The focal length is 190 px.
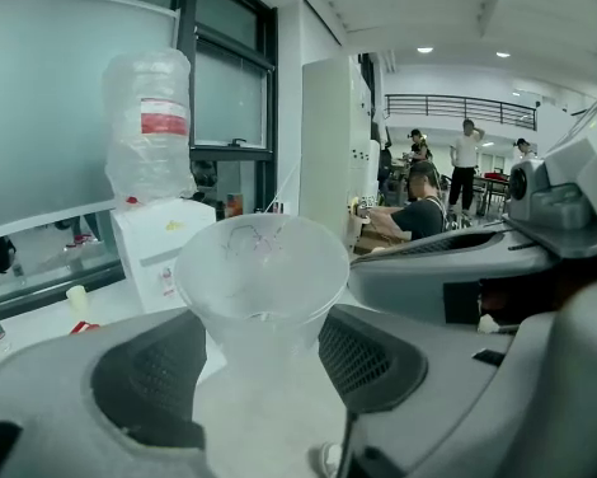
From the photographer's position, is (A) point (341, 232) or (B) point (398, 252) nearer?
(B) point (398, 252)

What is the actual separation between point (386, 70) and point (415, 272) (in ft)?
27.962

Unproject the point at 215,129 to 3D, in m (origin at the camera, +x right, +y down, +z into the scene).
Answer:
(-0.559, -0.758, 1.102)

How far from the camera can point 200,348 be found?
0.270ft

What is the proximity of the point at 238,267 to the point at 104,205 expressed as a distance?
108.7 cm

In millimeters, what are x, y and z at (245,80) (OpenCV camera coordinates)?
(-383, -1273, 1192)

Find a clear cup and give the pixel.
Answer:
(261,270)

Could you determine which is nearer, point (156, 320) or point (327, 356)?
point (156, 320)

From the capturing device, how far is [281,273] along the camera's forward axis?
10.9cm

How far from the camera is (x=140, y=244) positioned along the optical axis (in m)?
0.403

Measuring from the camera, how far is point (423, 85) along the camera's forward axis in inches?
195.25

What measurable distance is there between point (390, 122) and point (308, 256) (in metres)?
7.882

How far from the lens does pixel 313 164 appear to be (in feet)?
5.010

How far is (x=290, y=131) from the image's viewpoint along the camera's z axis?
150.7 cm

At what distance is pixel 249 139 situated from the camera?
141.7cm

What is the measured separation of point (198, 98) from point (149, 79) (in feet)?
2.665

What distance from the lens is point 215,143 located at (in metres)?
1.138

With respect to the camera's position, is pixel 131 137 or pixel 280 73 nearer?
pixel 131 137
